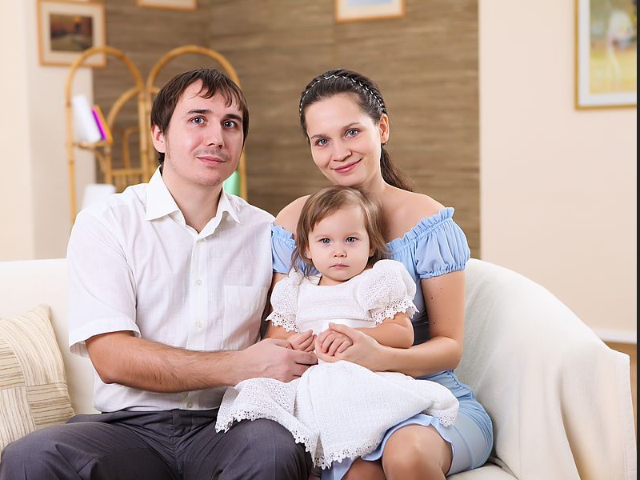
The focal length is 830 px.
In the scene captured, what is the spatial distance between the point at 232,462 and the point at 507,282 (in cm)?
93

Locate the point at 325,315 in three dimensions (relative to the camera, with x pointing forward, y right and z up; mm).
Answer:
(2047, 13, -187)

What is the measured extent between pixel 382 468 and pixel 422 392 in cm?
19

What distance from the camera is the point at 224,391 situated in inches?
84.2

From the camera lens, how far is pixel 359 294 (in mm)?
2021

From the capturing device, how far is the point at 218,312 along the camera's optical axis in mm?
2140

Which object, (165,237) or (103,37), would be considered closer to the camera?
(165,237)

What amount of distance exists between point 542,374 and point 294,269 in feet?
2.24

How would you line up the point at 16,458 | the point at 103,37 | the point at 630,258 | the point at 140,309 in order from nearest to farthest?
the point at 16,458, the point at 140,309, the point at 630,258, the point at 103,37

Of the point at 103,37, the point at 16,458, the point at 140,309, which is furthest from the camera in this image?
the point at 103,37

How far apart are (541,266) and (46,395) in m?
3.59

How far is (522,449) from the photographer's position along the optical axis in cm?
192

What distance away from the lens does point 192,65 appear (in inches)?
247

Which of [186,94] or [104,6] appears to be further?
[104,6]

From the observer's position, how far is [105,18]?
5.68m

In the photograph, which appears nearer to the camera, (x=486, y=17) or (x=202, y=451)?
(x=202, y=451)

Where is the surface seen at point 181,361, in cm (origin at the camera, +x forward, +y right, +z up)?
(196, -33, -29)

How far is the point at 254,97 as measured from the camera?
6253mm

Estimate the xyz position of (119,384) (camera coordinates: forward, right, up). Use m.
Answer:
(2.01, -0.49, -0.35)

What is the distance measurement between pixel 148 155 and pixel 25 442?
13.0ft

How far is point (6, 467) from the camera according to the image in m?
1.77

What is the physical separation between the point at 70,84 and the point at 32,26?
54 cm

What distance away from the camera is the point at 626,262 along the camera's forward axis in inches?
191
